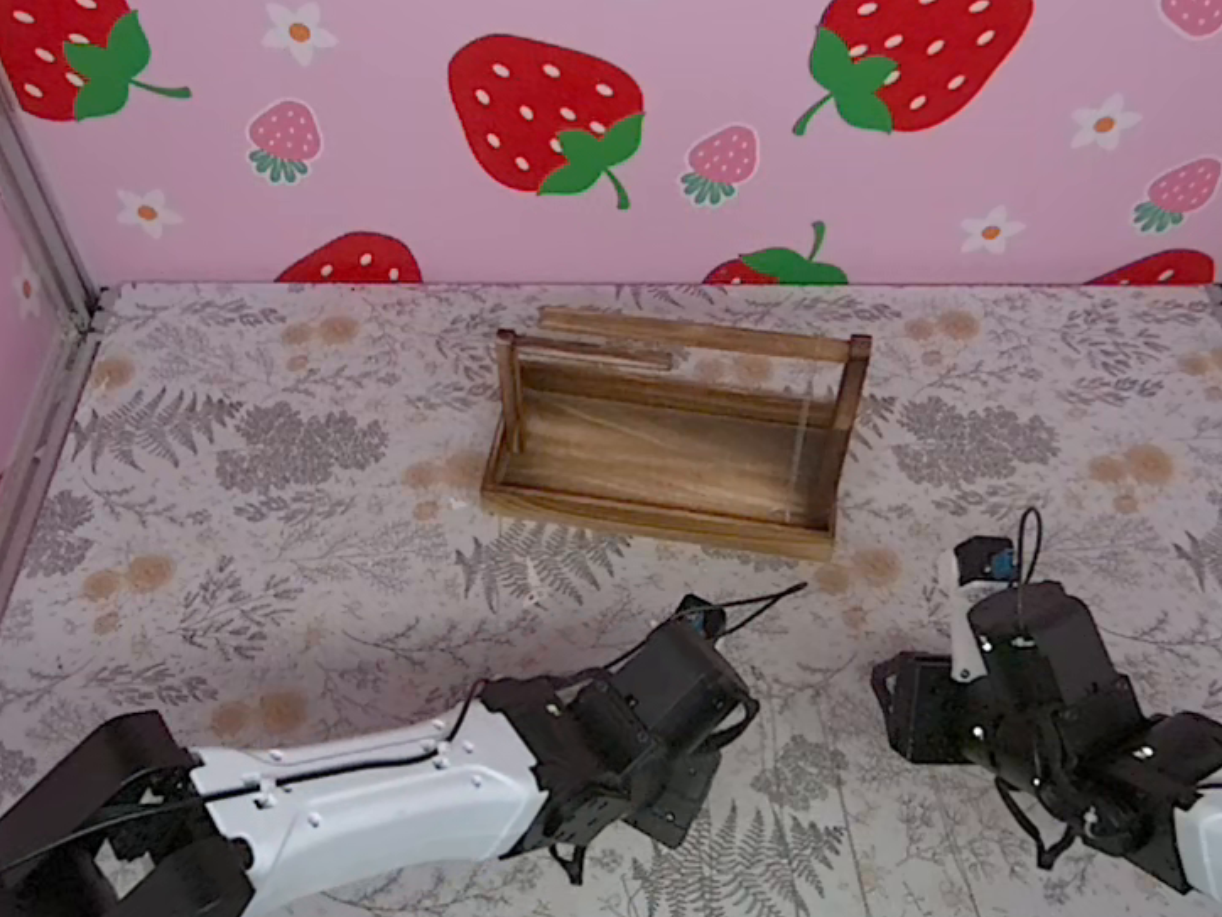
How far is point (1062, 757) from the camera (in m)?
0.67
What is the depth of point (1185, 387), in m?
1.17
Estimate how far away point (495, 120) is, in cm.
113.0
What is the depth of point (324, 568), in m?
1.04
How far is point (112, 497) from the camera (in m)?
1.09
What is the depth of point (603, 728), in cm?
67.5
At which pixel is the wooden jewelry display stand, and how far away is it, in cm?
(610, 417), 113.6 cm
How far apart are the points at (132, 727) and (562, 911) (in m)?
0.47
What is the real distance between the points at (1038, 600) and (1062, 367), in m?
0.54
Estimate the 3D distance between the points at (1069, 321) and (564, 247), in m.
0.51
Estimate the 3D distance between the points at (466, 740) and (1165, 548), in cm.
71.4
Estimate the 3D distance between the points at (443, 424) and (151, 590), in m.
0.29
